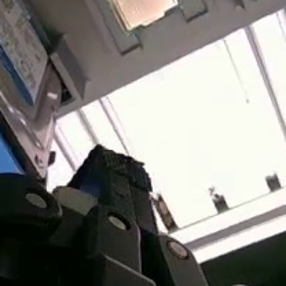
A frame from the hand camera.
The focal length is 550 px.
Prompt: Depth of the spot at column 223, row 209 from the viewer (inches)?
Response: It's 16.3 in away.

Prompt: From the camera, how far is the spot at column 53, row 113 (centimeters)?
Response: Looks like 26.9 cm.

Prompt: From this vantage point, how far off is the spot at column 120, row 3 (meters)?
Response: It's roughly 0.326 m from the lens.

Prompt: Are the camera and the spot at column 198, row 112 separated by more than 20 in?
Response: nope

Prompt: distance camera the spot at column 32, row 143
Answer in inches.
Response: I'd estimate 8.8 in.

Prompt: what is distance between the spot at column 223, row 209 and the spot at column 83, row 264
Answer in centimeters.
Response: Close to 32.2 cm.

